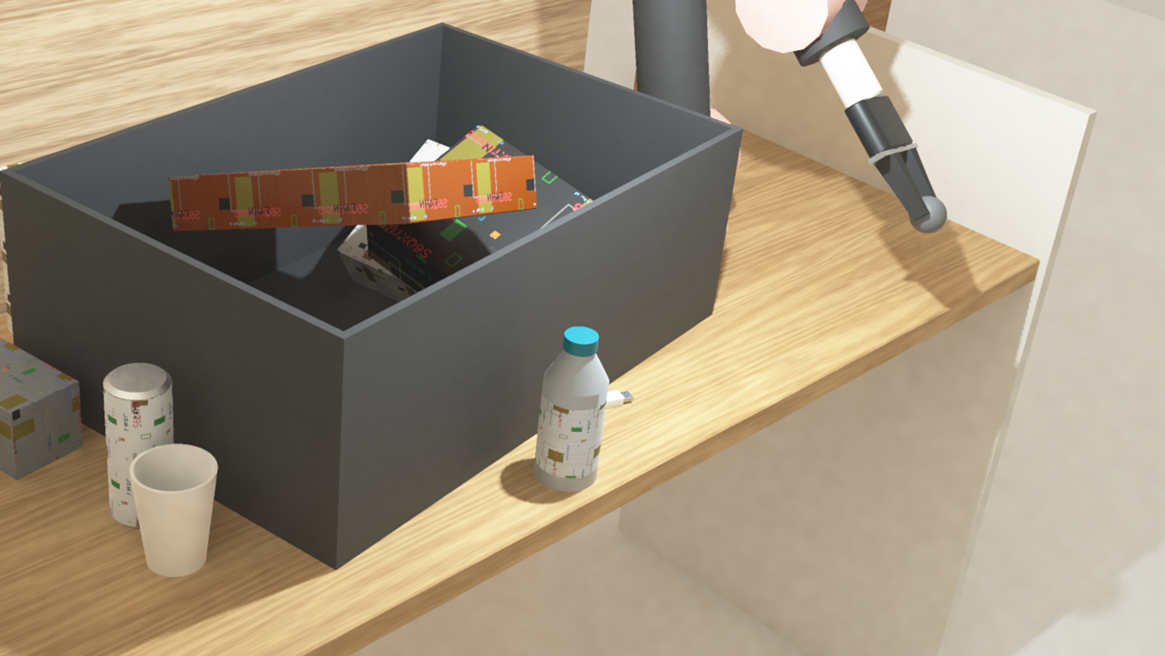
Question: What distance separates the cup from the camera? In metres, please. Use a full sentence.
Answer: Along the camera's viewing axis, the cup is 1.24 metres out.

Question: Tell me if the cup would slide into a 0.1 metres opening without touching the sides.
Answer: yes

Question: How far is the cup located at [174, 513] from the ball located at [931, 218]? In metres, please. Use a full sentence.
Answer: Going straight from the cup located at [174, 513] to the ball located at [931, 218] covers 0.85 metres.

